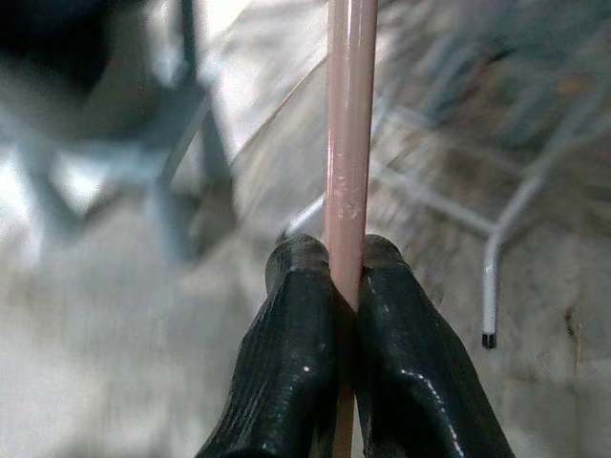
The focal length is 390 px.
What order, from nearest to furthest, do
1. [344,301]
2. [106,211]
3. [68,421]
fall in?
1. [344,301]
2. [68,421]
3. [106,211]

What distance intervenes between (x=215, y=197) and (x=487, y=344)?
67.4cm

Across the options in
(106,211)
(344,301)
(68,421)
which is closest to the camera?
(344,301)

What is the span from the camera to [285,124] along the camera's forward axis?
1040 mm

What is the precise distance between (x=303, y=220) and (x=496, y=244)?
16.42 inches

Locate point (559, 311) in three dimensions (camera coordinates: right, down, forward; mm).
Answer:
(572, 193, 863)

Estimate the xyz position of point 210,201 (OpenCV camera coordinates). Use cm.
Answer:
(-21.9, -5.5, 88.9)

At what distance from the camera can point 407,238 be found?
90.2 centimetres

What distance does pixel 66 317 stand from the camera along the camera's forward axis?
0.74m

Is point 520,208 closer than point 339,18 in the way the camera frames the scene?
No

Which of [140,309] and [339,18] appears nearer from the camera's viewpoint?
[339,18]

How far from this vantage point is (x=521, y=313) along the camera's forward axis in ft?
2.78

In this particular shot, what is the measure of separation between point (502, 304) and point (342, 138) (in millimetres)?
907

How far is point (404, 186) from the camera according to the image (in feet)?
3.23

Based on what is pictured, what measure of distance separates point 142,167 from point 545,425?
35.49 inches

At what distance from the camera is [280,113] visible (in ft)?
3.48

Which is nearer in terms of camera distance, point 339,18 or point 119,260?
point 339,18

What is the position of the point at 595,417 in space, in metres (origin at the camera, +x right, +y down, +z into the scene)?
(0.584, 0.386, 0.778)

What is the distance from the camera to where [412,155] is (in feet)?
3.44

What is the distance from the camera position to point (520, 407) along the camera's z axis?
30.09 inches

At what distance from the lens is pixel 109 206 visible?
85.6 centimetres

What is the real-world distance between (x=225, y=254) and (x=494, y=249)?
1.859ft

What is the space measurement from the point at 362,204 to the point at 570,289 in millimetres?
1033
